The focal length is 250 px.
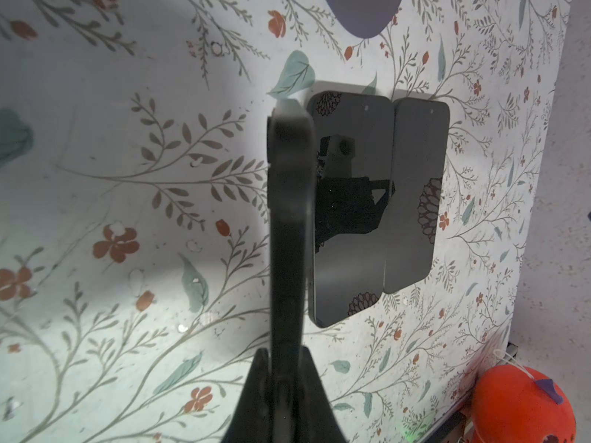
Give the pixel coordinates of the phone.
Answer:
(290, 211)

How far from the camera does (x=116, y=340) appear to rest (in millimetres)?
112

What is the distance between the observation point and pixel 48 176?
3.55 inches

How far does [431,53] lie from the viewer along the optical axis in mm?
206

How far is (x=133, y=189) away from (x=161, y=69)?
5.1cm

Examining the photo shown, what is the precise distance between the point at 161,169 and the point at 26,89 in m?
0.050

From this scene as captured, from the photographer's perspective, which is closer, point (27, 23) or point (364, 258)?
point (27, 23)

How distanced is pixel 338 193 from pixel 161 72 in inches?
4.44

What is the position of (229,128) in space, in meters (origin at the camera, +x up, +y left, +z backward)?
(0.045, 0.034, -0.125)

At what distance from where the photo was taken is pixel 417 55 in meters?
0.197

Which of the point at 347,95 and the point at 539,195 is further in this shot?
the point at 539,195

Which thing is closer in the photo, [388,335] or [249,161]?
[249,161]

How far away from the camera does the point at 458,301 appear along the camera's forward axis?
314mm

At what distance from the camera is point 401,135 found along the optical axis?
0.188 m

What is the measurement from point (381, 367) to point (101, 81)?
284 mm

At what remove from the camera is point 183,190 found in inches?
4.64

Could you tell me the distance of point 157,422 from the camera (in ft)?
0.427

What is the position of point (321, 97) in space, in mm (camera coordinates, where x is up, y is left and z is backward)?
(67, -14, -143)
